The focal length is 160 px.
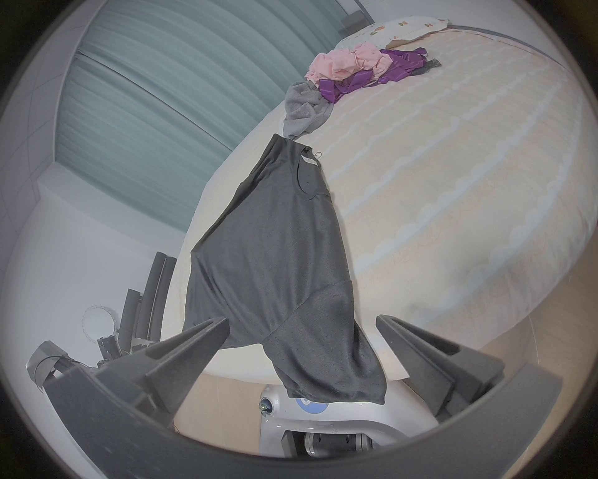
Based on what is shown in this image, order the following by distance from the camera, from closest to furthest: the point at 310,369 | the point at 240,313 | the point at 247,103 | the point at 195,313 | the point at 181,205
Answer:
1. the point at 310,369
2. the point at 240,313
3. the point at 195,313
4. the point at 247,103
5. the point at 181,205

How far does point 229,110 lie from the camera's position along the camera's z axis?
1.159 meters

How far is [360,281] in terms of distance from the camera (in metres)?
0.163

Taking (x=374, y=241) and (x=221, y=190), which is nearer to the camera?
(x=374, y=241)

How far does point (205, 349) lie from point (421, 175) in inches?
9.71

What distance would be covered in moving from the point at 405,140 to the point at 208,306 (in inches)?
20.33

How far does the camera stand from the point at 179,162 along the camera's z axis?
1452 mm

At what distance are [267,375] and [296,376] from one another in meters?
0.061

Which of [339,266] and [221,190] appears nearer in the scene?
[339,266]

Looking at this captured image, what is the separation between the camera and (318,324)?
0.165 m

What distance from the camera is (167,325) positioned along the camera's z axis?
57.9 centimetres

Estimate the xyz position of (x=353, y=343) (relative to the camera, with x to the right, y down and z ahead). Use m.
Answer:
(0.053, 0.103, 0.139)

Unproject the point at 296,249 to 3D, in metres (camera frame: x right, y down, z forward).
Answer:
(-0.004, 0.015, 0.236)

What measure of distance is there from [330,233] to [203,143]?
5.978ft

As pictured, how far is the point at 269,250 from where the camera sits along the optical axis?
276 millimetres

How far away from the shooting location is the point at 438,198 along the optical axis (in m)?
0.134

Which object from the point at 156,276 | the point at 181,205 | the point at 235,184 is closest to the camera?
the point at 235,184

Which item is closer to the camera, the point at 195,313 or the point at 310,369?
the point at 310,369

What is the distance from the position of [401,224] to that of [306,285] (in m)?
0.131

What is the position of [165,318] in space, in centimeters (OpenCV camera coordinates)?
(-70.9, 41.8, 64.7)

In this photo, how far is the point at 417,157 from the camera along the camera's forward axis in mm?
165

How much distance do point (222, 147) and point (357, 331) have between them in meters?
1.857

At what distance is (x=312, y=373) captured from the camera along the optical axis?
0.151m
